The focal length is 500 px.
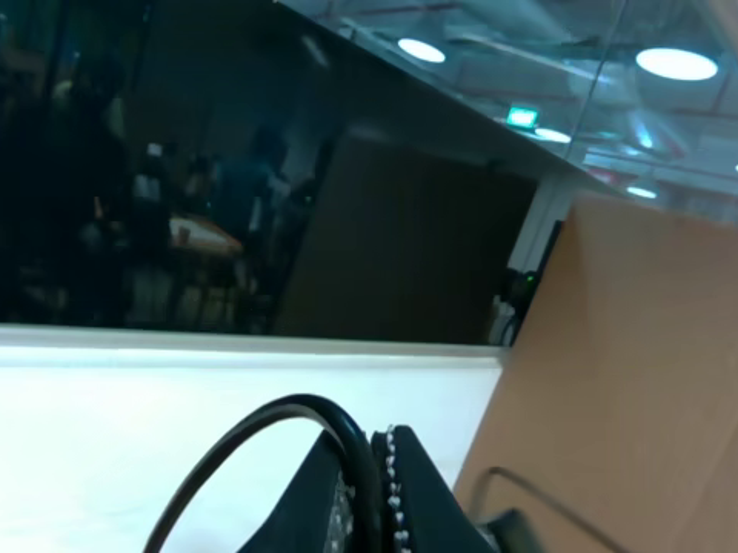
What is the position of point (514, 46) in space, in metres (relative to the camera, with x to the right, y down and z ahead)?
(0.290, -0.459, 0.994)

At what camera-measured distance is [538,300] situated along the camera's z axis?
1085 mm

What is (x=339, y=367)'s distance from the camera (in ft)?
2.652

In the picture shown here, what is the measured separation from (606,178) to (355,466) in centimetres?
138.8

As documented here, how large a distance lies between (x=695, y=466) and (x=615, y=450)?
0.131 meters

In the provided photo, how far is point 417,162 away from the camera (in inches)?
33.58

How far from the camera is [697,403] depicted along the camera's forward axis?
83.0 centimetres

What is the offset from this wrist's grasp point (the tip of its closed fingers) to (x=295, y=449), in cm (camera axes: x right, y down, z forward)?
(-11.7, 24.7, 71.3)

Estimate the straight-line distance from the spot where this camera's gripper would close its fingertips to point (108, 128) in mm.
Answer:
577

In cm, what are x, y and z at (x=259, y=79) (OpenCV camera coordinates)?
(-14.1, -25.3, 63.9)

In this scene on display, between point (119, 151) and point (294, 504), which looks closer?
point (294, 504)

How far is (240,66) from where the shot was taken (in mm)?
621

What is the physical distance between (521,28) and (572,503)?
94.3 cm

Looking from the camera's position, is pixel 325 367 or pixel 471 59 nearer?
pixel 325 367

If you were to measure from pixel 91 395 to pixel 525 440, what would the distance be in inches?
33.11

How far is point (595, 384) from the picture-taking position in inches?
37.96

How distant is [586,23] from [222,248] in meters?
0.964

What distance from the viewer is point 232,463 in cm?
73.6

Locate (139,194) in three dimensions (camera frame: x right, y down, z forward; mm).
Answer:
(-275, -98, 595)

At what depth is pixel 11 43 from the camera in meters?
0.478

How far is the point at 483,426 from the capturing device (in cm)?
114.3

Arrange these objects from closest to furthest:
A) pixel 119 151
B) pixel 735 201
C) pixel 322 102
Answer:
1. pixel 119 151
2. pixel 322 102
3. pixel 735 201

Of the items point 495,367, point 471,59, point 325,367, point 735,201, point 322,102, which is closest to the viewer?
point 322,102

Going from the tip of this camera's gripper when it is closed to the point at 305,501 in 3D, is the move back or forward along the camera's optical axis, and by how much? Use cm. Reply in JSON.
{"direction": "back", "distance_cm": 3.0}

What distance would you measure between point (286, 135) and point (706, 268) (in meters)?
0.727

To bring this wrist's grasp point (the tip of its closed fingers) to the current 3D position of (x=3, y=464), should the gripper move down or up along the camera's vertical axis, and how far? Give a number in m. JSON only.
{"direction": "down", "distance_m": 0.173}

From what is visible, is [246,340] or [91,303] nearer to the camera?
[91,303]
